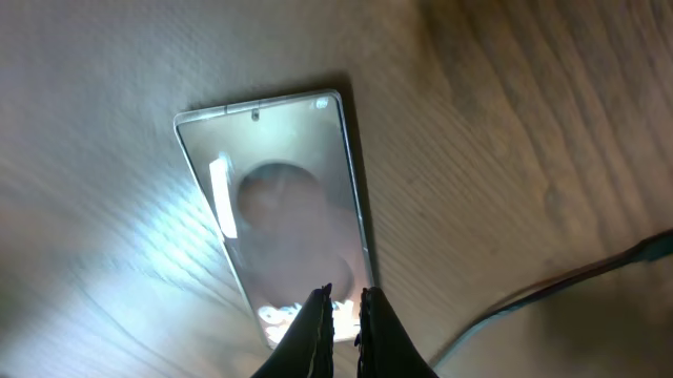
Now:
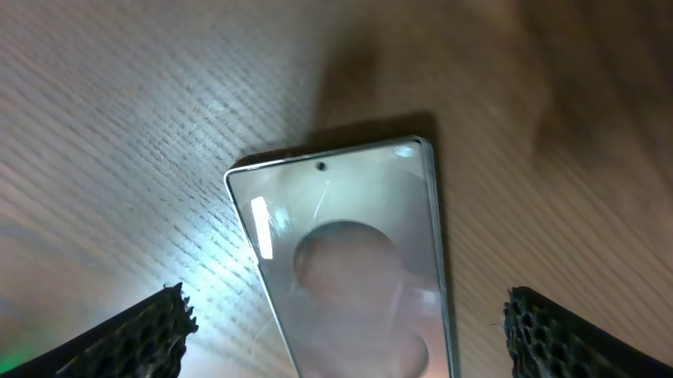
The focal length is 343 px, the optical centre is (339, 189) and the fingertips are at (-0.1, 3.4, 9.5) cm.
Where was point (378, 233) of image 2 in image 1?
[304, 172]
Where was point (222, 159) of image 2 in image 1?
[171, 112]
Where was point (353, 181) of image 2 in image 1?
[282, 128]
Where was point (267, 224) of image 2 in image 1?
[213, 166]
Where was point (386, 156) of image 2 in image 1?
[308, 108]
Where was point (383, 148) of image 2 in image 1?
[305, 101]
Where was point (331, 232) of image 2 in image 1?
[266, 171]
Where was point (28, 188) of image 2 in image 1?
out of view
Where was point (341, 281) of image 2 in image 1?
[276, 213]
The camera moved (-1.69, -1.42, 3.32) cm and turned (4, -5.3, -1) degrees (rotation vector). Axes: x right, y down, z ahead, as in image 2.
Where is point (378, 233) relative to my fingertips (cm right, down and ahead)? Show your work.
Match in image 1: (304, 172)
Lens distortion: small
Corrected for the turn = (304, 172) rotated by (-4, 5.3, 1) degrees = (336, 196)
Parallax in x = 336 - 378 = -42 px
Pixels from centre = 336 - 339 = -3 px
Depth = (focal length * move right - pixels from centre * move ahead) / parallax = (343 * (-1.69) - (-3) * 3.32) / (-42) = (-579.67 - (-9.96)) / (-42) = -569.71 / (-42) = 13.6 cm
Right of the camera = (x - centre x) * depth / focal length = (378 - 339) * 13.6 / 343 = 1.5 cm
Down from the camera = (y - centre y) * depth / focal length = (233 - 189) * 13.6 / 343 = 1.7 cm
Offset = (right, down, depth) - fingertips = (1.5, 1.7, 13.6) - (-0.1, 3.4, 9.5) = (1.6, -1.7, 4.1) cm
Between the fingers? no
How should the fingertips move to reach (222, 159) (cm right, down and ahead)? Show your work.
Match in image 1: (171, 112)
Lens distortion: small
Corrected for the turn = (171, 112) rotated by (-4, 5.3, 1) degrees = (212, 137)
Parallax in y = 137 - 159 = -22 px
Pixels from centre = 137 - 189 = -52 px
Depth = (focal length * move down - pixels from centre * move ahead) / parallax = (343 * (-1.42) - (-52) * 3.32) / (-22) = (-487.06 - (-172.64)) / (-22) = -314.42 / (-22) = 14.3 cm
Right of the camera = (x - centre x) * depth / focal length = (222 - 339) * 14.3 / 343 = -4.9 cm
Down from the camera = (y - centre y) * depth / focal length = (159 - 189) * 14.3 / 343 = -1.3 cm
Offset = (right, down, depth) - fingertips = (-4.9, -1.3, 14.3) - (-0.1, 3.4, 9.5) = (-4.8, -4.7, 4.8) cm
Between the fingers? no
